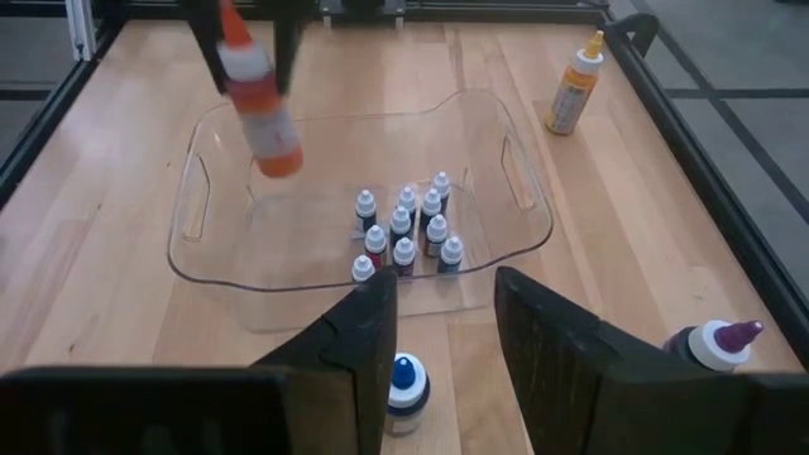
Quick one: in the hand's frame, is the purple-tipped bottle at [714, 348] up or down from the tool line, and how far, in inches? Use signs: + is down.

4.0

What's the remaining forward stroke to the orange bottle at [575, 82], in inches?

14.6

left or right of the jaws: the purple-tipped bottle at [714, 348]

right

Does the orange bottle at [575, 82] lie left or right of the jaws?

right

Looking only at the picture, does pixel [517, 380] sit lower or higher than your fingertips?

lower

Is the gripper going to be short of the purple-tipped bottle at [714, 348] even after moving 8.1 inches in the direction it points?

no

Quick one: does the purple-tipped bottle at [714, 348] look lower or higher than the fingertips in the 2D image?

lower

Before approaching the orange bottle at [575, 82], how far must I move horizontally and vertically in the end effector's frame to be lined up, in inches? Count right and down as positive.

[6.8, -1.9]

